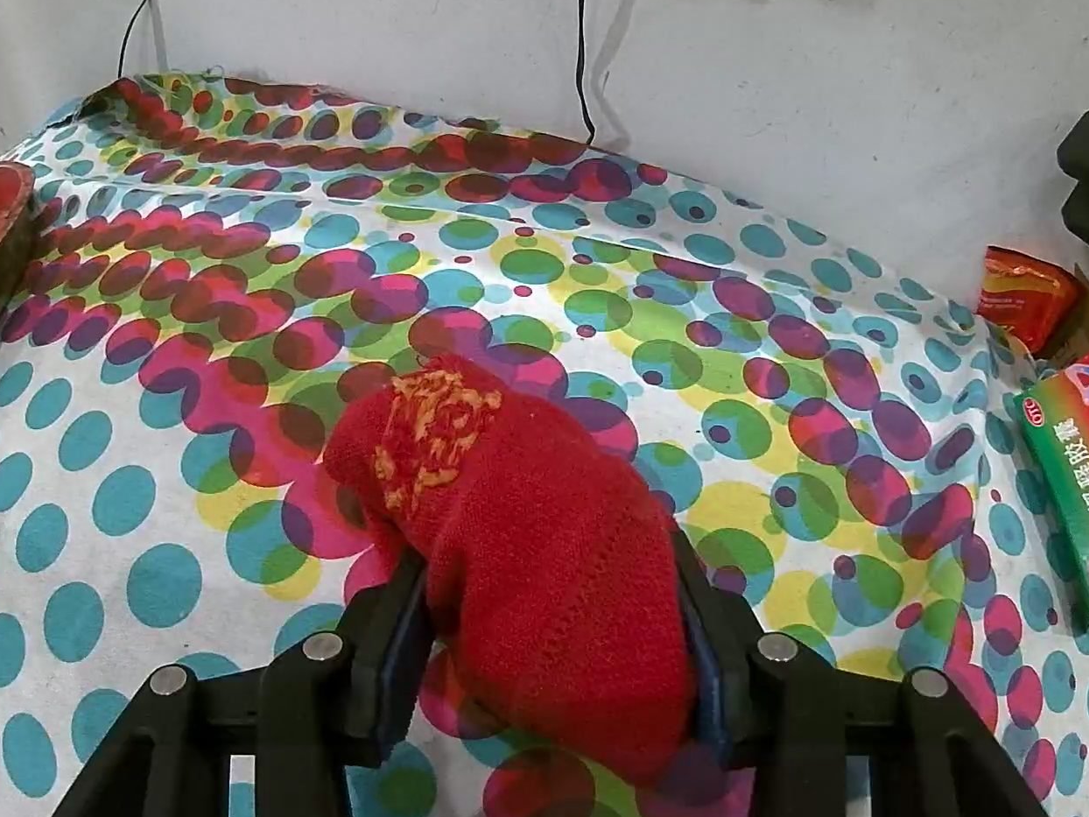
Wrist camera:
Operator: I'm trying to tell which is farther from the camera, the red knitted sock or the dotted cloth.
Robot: the dotted cloth
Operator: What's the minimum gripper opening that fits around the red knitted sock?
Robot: 4.7 centimeters
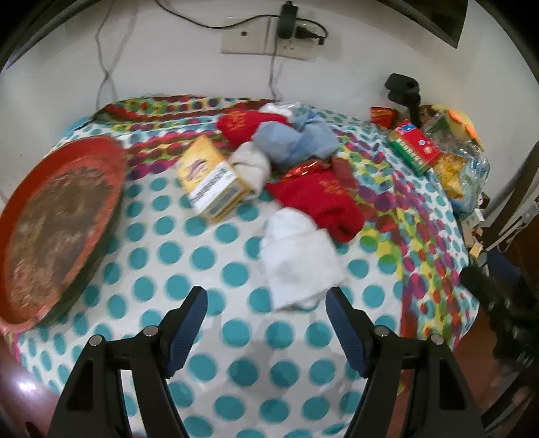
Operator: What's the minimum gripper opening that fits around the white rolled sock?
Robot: 6.4 centimeters
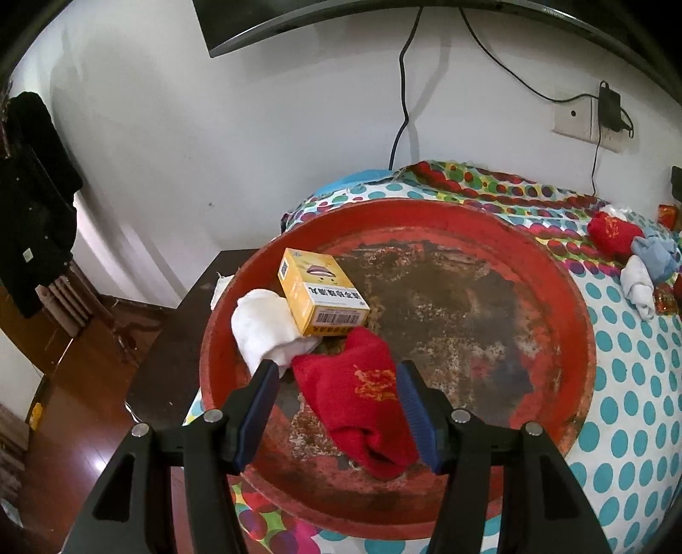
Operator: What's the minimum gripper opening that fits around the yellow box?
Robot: 5.7 centimeters
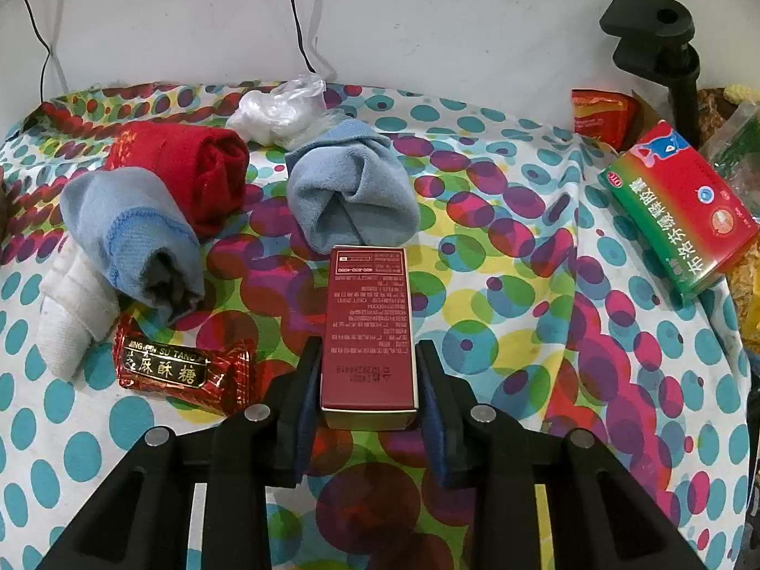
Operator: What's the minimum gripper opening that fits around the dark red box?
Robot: 2.8 centimeters
